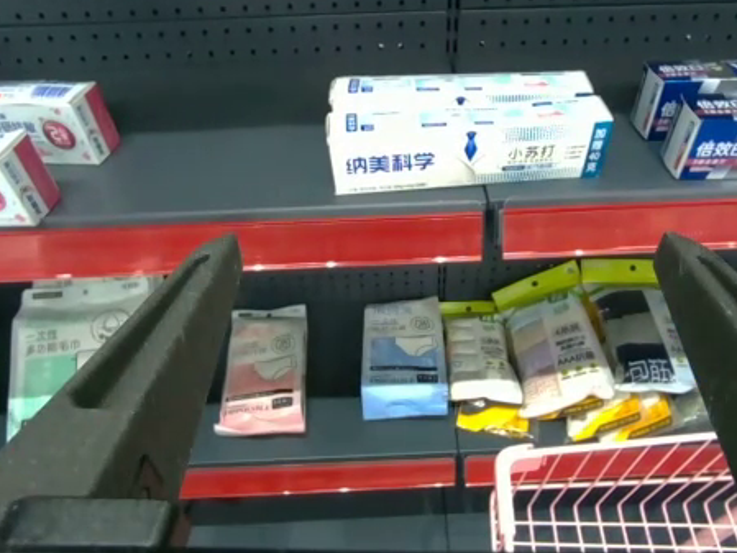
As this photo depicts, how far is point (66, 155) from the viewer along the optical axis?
48.8cm

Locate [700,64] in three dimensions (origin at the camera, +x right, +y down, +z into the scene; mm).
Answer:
(289, -185, 452)

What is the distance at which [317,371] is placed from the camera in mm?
815

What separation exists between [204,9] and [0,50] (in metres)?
0.244

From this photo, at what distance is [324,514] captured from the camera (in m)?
1.039

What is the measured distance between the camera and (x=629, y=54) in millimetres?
612

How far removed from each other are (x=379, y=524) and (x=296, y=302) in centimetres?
46.8

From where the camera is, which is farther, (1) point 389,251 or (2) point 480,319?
(2) point 480,319

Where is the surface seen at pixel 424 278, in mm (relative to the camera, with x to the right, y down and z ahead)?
(86, 3, 845)

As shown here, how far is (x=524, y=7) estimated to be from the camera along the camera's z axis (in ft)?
1.931

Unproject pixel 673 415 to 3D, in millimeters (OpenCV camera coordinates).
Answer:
(385, 177, 662)

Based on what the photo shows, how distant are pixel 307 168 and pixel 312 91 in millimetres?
162

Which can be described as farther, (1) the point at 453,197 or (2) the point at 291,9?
(2) the point at 291,9

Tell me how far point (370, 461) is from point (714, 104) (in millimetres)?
559

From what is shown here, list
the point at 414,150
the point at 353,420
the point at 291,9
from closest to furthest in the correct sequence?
the point at 414,150
the point at 291,9
the point at 353,420

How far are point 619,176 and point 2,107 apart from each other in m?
0.510

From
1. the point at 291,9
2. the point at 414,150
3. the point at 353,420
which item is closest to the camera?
the point at 414,150

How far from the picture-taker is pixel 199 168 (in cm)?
47.8

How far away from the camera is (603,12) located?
58.6 cm

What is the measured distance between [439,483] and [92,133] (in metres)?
0.570

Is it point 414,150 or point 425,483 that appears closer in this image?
point 414,150

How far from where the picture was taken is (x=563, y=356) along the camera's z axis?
0.722 meters

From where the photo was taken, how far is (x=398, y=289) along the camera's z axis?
2.819ft
